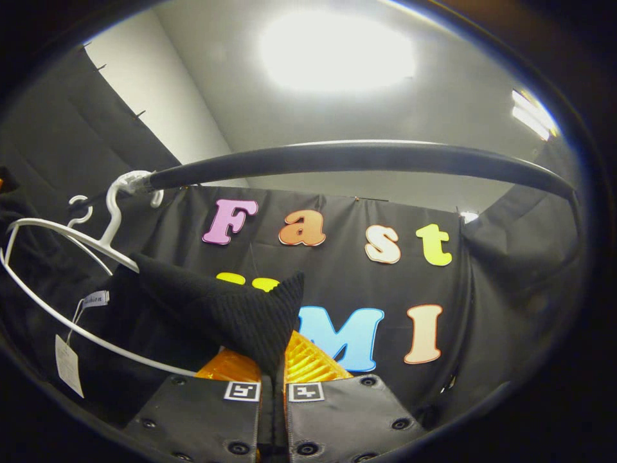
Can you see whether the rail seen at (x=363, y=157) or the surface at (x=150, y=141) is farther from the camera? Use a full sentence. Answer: Depth comparison of the rail seen at (x=363, y=157) and the surface at (x=150, y=141): the farther is the surface at (x=150, y=141).
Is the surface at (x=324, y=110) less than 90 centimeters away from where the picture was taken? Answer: no
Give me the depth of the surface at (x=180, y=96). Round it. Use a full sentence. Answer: Looking through the camera, the surface at (x=180, y=96) is about 111 centimeters away.
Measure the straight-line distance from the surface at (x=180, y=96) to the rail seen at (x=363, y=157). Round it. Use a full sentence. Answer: The estimated distance from the rail seen at (x=363, y=157) to the surface at (x=180, y=96) is 192 centimeters.
